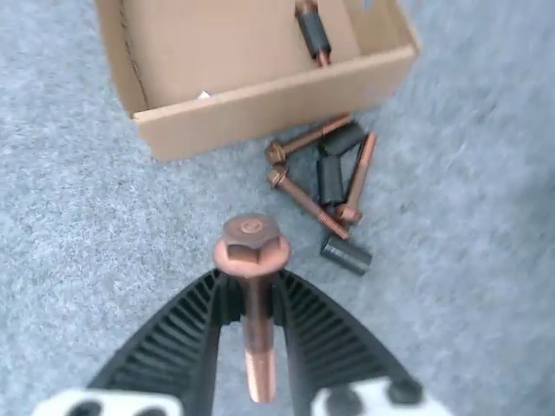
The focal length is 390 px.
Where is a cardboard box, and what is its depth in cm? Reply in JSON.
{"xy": [238, 51], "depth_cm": 32.7}
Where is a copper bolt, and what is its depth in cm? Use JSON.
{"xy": [278, 179], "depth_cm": 28.8}
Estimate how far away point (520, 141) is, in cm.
32.0
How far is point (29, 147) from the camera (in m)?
0.30
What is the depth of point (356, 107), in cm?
30.8
